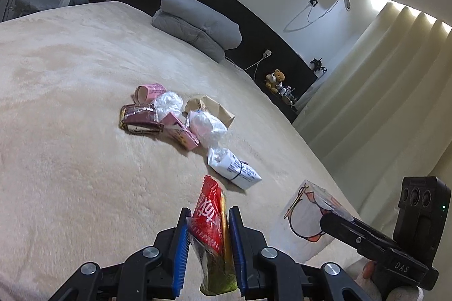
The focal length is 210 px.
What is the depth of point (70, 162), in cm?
16.0
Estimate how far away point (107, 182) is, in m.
0.18
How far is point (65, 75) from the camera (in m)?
0.23
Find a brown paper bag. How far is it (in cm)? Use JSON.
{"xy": [207, 102], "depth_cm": 38.6}
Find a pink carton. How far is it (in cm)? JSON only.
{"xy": [174, 126], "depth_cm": 27.9}
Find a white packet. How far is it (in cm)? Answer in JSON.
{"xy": [222, 160], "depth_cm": 28.4}
